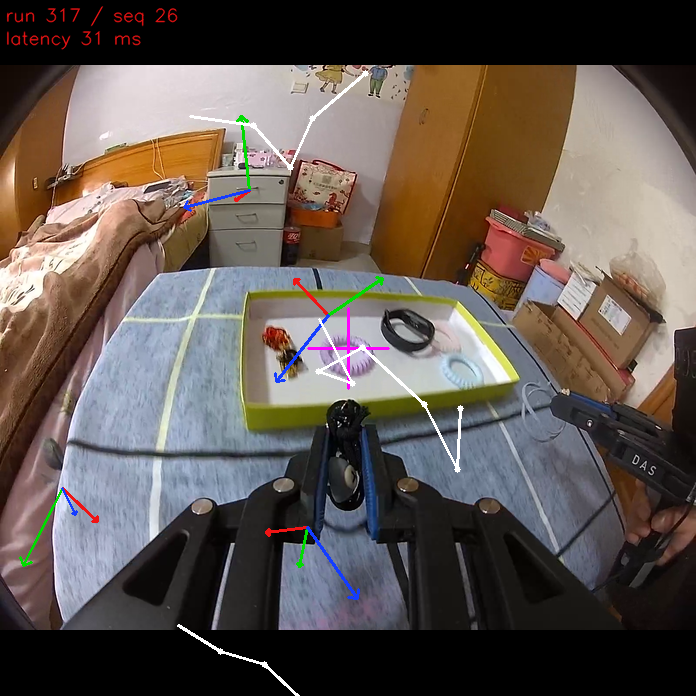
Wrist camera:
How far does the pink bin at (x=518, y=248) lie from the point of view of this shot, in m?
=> 0.826
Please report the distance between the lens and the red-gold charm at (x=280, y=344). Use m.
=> 0.250
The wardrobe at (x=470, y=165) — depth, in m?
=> 0.745
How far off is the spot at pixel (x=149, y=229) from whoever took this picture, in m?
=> 0.649
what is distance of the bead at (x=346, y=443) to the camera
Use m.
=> 0.114
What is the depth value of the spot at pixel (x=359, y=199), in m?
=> 1.530
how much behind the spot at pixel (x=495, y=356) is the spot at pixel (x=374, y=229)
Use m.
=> 1.388
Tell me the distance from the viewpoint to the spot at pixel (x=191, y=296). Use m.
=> 0.294
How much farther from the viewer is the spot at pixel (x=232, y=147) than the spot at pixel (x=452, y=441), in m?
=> 0.871
